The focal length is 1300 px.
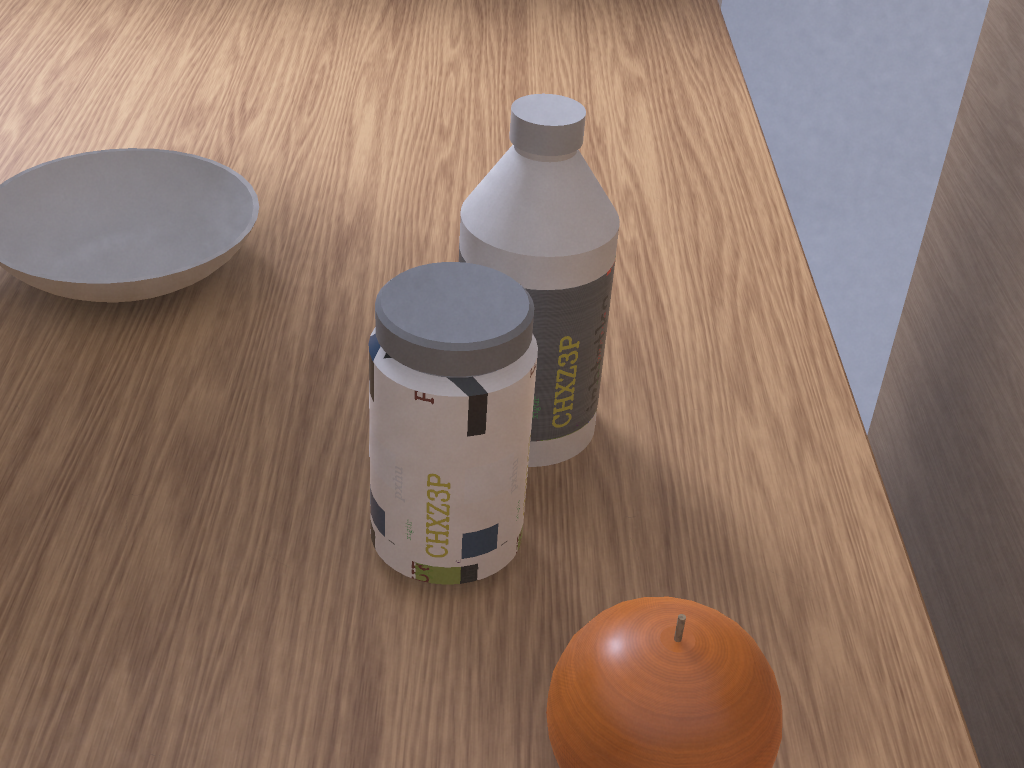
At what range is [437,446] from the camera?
476 mm

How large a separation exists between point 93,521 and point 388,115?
0.42 meters

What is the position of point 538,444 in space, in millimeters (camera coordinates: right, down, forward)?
(12, 27, 581)

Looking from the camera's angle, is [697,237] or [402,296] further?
[697,237]

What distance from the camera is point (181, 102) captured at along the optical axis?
2.858 feet

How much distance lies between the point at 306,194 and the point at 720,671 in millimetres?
465

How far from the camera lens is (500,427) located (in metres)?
0.48

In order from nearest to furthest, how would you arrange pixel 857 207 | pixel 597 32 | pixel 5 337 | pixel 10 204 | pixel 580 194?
pixel 580 194
pixel 5 337
pixel 10 204
pixel 597 32
pixel 857 207

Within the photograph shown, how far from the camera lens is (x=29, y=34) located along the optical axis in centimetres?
94.8

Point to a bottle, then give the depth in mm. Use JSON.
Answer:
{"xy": [555, 259], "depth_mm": 524}

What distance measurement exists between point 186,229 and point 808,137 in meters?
2.31

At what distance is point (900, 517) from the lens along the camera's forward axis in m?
1.29

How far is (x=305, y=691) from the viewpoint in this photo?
47.8 centimetres

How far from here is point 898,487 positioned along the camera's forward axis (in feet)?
4.26

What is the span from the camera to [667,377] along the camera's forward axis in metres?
0.65

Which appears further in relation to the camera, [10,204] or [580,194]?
[10,204]

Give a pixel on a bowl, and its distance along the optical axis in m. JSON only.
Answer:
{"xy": [123, 223], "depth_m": 0.732}

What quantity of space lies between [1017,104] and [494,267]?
691 millimetres

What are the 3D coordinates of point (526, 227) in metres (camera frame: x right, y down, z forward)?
(0.006, -0.063, 0.522)
